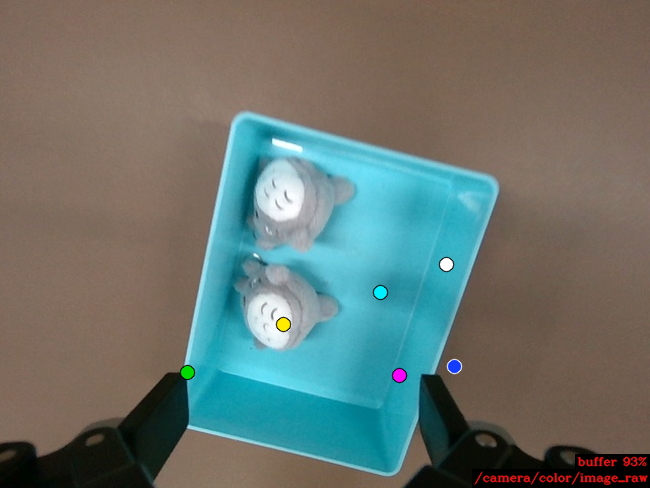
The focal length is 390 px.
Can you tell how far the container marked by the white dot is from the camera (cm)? ~41.3 cm.
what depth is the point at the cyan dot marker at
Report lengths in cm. ~47.2 cm.
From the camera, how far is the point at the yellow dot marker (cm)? ~40.5 cm.
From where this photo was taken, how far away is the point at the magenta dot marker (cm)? ~47.3 cm.
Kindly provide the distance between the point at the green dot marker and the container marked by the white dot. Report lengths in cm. ~28.6 cm.
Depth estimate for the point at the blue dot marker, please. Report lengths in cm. ~49.1 cm.
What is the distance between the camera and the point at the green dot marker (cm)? ~39.2 cm.
